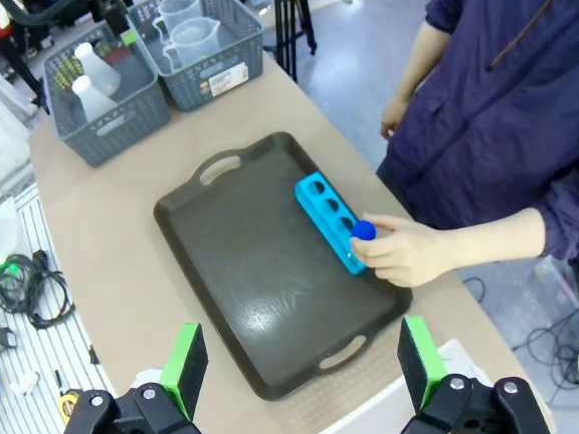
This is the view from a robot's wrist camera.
So how far away from us is the tray @ column 266, row 278 in this picture? Measure in millimetres.
about 584 millimetres

Range to the surface at column 82, row 25? Measure in millimetres.
about 2180 millimetres

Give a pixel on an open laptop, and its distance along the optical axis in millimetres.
not in frame

Do you think the surface at column 192, row 39 or the surface at column 95, row 336 is closer to the camera?
the surface at column 95, row 336

